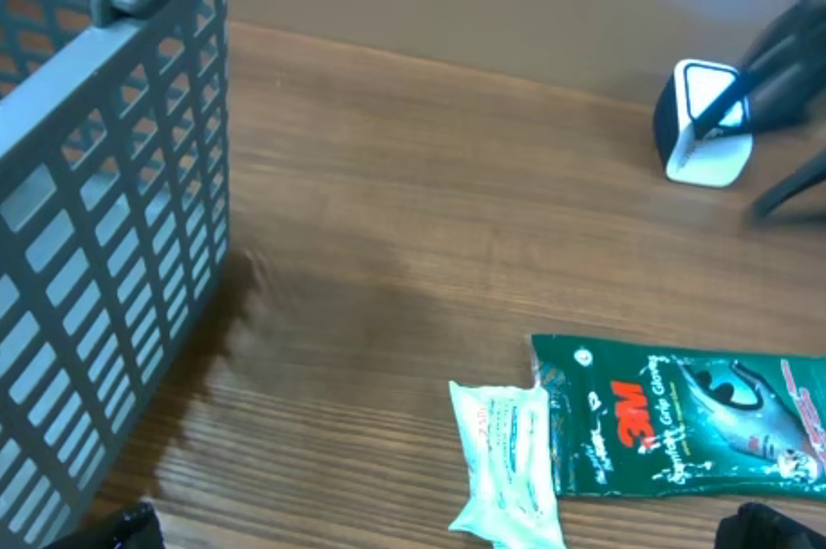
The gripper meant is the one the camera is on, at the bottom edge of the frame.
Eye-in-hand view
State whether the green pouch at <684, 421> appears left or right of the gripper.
right

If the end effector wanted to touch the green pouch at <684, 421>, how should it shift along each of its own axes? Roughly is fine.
186 millimeters right / 201 millimeters down / 315 millimeters forward

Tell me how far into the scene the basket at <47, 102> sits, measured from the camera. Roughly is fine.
209 millimeters

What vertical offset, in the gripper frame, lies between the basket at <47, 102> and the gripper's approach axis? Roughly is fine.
53 millimeters up

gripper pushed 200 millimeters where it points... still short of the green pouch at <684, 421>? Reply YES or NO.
YES

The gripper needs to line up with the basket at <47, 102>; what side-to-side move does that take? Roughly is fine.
144 millimeters left

